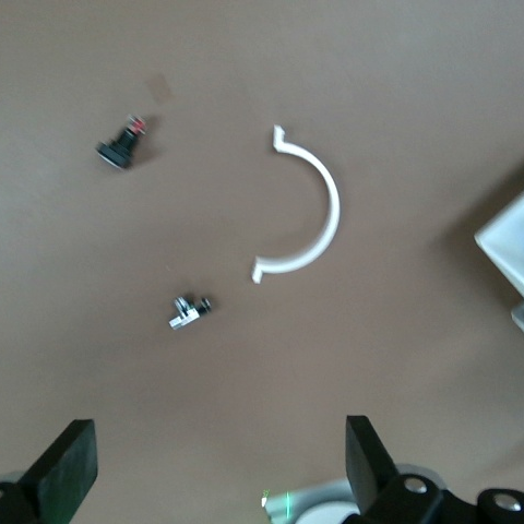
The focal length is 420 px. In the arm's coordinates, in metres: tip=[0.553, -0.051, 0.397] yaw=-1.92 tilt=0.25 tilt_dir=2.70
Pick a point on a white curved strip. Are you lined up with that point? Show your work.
White curved strip: pixel (284, 264)
Going straight down, the gripper lands at: (249, 213)
Error right in the picture ~ 0.045 m
Error up in the picture ~ -0.066 m
Picture right, in the arm's axes = (cos(yaw), sin(yaw)) = (cos(-1.92), sin(-1.92)) = (-0.342, -0.940)
Picture up, in the arm's axes = (-sin(yaw), cos(yaw)) = (0.940, -0.342)
Move = error right * picture right + error up * picture up = 0.045 * (-0.342, -0.940) + (-0.066) * (0.940, -0.342) = (-0.077, -0.020) m
Target = tip + move = (0.553, -0.051) + (-0.077, -0.020) = (0.476, -0.071) m
Distance to move = sqrt((-0.077)**2 + (-0.020)**2) = 0.080 m
Lined up (within 0.02 m)? 0.080 >= 0.02, so no
